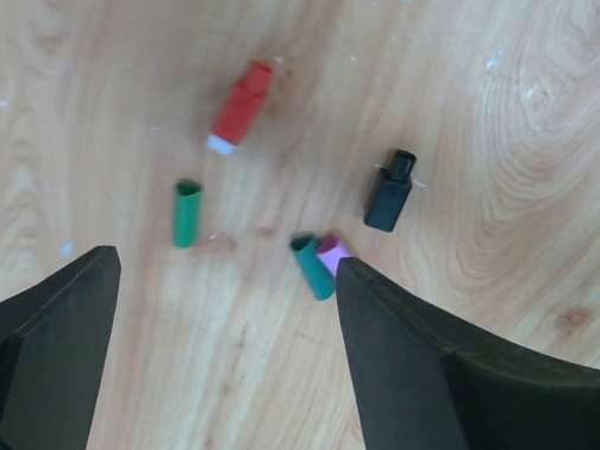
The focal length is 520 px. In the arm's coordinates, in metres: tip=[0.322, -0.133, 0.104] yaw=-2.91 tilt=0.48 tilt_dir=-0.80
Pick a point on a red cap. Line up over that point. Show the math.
Red cap: at (241, 106)
Going straight down, the gripper lands at: (278, 156)
Offset right in the image ≈ -0.015 m
Offset up in the image ≈ 0.024 m
Image right, in the arm's axes = (cos(yaw), sin(yaw)) = (cos(-2.91), sin(-2.91)) = (-0.973, -0.230)
Image up, in the arm's axes = (-sin(yaw), cos(yaw)) = (0.230, -0.973)
Move = offset right × image right + offset up × image up = -0.015 × (-0.973, -0.230) + 0.024 × (0.230, -0.973) = (0.020, -0.020) m
Target = tip + move = (0.322, -0.133) + (0.020, -0.020) = (0.342, -0.153) m
Length of the move = √(0.020² + (-0.020)²) = 0.028 m
Lined up before the move (within 0.02 m)? 0.028 ≥ 0.02, so no
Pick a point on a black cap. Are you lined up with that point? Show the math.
Black cap: at (389, 192)
Going straight down, the gripper lands at: (278, 156)
Offset right in the image ≈ 0.047 m
Offset up in the image ≈ -0.006 m
Image right, in the arm's axes = (cos(yaw), sin(yaw)) = (cos(-2.91), sin(-2.91)) = (-0.973, -0.230)
Image up, in the arm's axes = (-sin(yaw), cos(yaw)) = (0.230, -0.973)
Move = offset right × image right + offset up × image up = 0.047 × (-0.973, -0.230) + (-0.006) × (0.230, -0.973) = (-0.047, -0.005) m
Target = tip + move = (0.322, -0.133) + (-0.047, -0.005) = (0.275, -0.138) m
Length of the move = √((-0.047)² + (-0.005)²) = 0.047 m
Lined up (within 0.02 m)? 0.047 ≥ 0.02, so no
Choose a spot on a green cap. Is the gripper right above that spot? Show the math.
Green cap: at (187, 213)
Going straight down, the gripper lands at: (278, 156)
Offset right in the image ≈ -0.039 m
Offset up in the image ≈ -0.030 m
Image right, in the arm's axes = (cos(yaw), sin(yaw)) = (cos(-2.91), sin(-2.91)) = (-0.973, -0.230)
Image up, in the arm's axes = (-sin(yaw), cos(yaw)) = (0.230, -0.973)
Move = offset right × image right + offset up × image up = -0.039 × (-0.973, -0.230) + (-0.030) × (0.230, -0.973) = (0.031, 0.038) m
Target = tip + move = (0.322, -0.133) + (0.031, 0.038) = (0.353, -0.095) m
Length of the move = √(0.031² + 0.038²) = 0.049 m
Lined up (within 0.02 m)? 0.049 ≥ 0.02, so no
